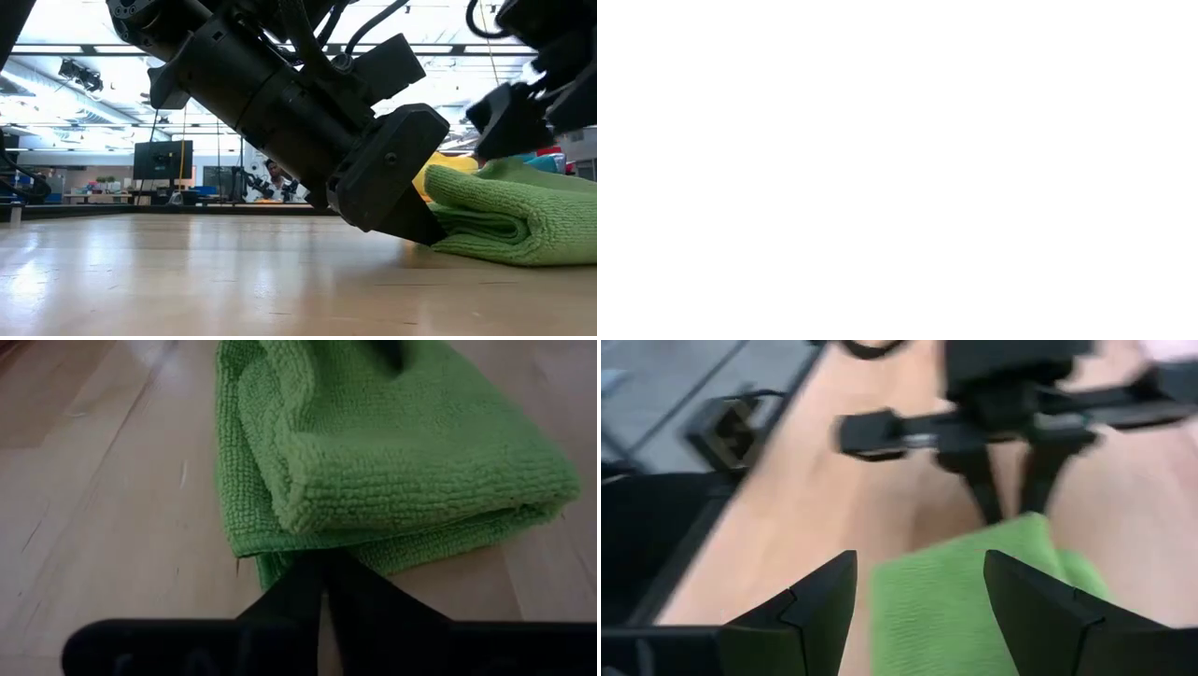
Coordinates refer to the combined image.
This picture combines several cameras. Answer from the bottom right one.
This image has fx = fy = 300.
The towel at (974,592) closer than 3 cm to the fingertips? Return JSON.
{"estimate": false}

